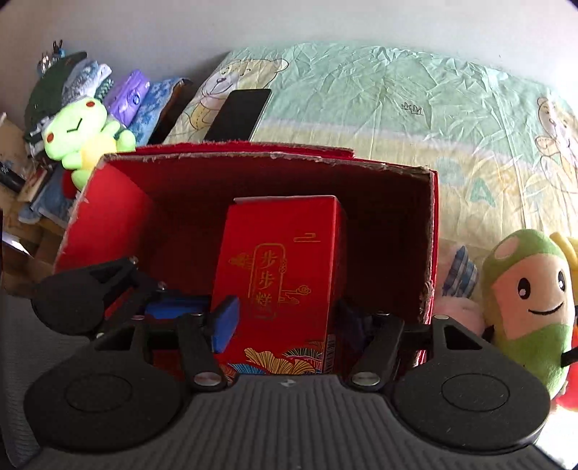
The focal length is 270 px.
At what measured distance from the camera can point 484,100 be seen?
0.305 m

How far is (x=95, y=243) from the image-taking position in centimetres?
22.6

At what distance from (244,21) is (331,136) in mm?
355

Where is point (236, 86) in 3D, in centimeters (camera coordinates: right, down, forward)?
(-9.3, -25.8, 41.6)

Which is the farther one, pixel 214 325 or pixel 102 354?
pixel 214 325

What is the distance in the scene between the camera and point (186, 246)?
0.987ft

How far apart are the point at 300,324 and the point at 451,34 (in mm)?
531

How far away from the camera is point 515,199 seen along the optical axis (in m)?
0.240

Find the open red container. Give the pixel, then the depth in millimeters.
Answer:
(252, 155), 170 millimeters

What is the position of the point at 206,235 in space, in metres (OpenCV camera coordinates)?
(-0.095, 0.001, 0.298)

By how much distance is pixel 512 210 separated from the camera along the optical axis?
0.237m

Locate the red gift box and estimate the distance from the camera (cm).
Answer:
(282, 274), 12.2 cm

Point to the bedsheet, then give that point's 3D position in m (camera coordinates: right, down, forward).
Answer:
(397, 101), at (0.155, -0.192, 0.333)

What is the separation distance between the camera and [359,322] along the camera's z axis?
0.091m

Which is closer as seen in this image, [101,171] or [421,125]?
[101,171]

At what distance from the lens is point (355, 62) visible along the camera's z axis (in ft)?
1.267

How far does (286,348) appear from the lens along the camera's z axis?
108mm

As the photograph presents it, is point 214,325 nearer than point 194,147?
Yes

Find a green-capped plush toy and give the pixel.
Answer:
[527,300]

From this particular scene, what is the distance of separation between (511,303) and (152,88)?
28.78 inches

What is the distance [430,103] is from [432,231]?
1.001 feet
